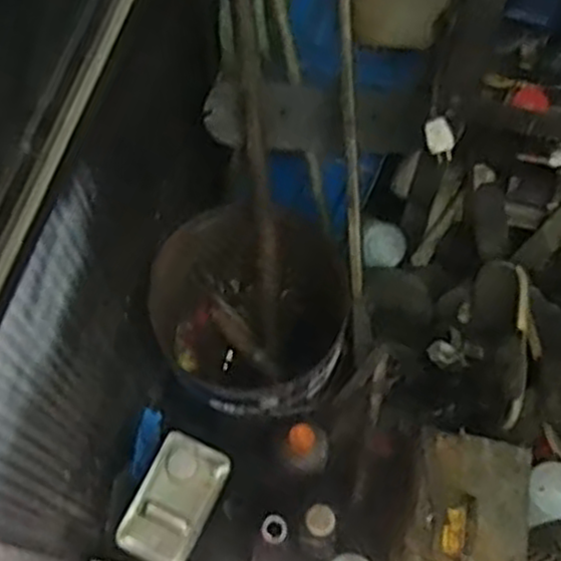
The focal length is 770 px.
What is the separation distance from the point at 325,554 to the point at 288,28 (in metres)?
0.76

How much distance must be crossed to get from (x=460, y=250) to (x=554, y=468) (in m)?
0.39

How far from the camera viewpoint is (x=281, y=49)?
1.06 m

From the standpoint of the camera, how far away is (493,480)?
3.714 ft

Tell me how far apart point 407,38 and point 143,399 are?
0.71 m

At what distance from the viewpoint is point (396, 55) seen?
1093mm

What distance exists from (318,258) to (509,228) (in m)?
0.39

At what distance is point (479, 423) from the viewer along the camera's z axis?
1.16 m

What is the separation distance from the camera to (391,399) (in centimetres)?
119.9

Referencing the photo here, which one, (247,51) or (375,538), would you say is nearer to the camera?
(247,51)

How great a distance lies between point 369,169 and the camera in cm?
120.4

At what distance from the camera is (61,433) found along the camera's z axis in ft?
2.91

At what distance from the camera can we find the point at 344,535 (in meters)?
1.26

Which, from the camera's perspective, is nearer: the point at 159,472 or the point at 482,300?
the point at 159,472

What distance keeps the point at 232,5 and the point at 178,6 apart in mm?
133

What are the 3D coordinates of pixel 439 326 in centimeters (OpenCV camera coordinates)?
(26.1, 7.7, 128.9)

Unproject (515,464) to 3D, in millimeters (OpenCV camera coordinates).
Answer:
(348, 273, 1154)

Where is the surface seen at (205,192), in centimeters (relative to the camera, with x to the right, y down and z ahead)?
(-11.6, -13.4, 118.4)

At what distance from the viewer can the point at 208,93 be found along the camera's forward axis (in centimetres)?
106.4

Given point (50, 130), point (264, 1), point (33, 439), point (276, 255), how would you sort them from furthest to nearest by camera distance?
point (276, 255) → point (264, 1) → point (33, 439) → point (50, 130)

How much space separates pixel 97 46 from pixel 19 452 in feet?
1.36

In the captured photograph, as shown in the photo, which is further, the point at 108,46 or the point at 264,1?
the point at 264,1

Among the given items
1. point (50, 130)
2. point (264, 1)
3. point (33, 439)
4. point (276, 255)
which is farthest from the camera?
point (276, 255)
